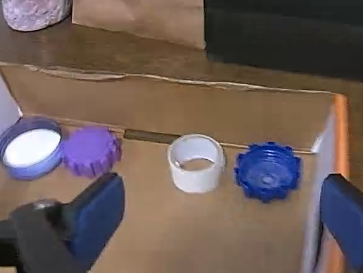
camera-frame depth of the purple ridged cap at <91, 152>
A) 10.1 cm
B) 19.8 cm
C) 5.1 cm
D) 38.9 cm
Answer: D
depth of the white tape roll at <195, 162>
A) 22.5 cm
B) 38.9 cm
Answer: B
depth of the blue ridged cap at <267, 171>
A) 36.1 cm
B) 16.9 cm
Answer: A
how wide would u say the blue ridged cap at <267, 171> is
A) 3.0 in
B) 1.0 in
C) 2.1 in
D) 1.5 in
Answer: C
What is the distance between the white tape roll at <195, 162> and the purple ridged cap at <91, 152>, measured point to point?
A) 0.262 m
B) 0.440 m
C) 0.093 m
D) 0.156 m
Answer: C
